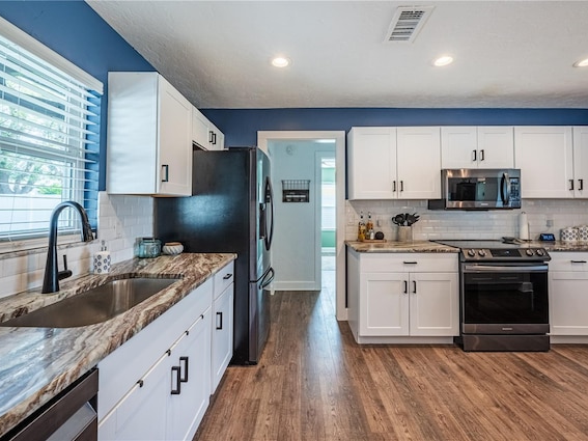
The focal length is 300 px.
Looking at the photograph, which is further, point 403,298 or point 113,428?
point 403,298

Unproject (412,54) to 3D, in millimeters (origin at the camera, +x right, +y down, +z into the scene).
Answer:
(887, -1243, 2254)

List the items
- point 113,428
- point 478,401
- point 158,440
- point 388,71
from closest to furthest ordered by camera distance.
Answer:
point 113,428, point 158,440, point 478,401, point 388,71

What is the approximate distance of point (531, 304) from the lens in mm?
2652

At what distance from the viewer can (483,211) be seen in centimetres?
337

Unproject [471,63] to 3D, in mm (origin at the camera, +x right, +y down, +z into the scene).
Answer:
(1414, -1247, 2388)

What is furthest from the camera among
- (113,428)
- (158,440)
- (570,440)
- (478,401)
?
(478,401)

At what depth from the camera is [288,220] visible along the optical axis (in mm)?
4810

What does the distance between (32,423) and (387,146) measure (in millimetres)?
3157

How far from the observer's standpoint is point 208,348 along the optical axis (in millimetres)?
1813

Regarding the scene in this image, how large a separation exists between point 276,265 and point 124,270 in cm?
322

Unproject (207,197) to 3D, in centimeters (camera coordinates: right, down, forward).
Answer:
(-67, -18, 238)

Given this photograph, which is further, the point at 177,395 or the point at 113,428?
the point at 177,395

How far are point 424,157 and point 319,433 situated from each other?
2.62 metres

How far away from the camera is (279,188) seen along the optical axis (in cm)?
483

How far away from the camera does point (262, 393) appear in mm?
2060

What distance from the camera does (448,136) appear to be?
310cm

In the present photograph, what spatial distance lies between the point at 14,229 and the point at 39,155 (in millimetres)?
372

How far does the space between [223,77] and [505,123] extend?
10.2ft

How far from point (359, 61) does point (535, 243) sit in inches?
99.4

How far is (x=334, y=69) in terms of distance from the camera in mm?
2489

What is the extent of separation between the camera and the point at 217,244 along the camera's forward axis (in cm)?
237
